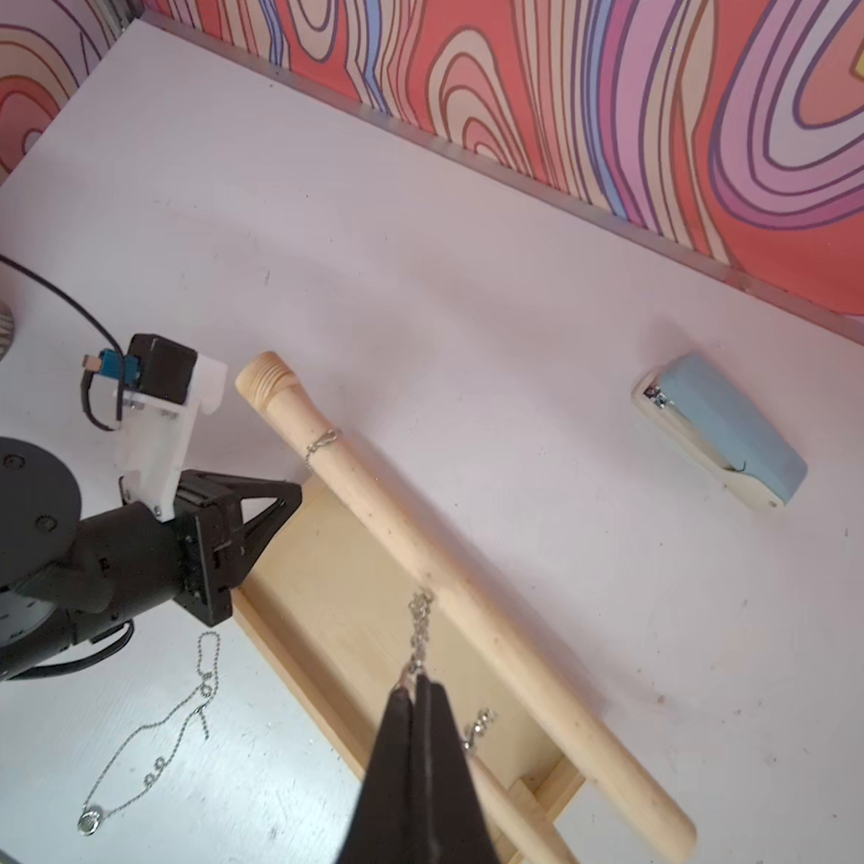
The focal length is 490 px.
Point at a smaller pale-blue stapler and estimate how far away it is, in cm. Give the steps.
Location: (689, 400)
Edge pixels: (694, 461), (751, 401)
Apparent span = √((751 − 694)² + (461 − 401)²) = 83 px
Real span ≈ 6.9 cm
Distance = focal length × real span / apparent span = 490 × 6.9 / 83 = 40.7 cm
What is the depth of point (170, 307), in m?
0.49
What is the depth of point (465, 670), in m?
0.41
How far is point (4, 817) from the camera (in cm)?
38.3
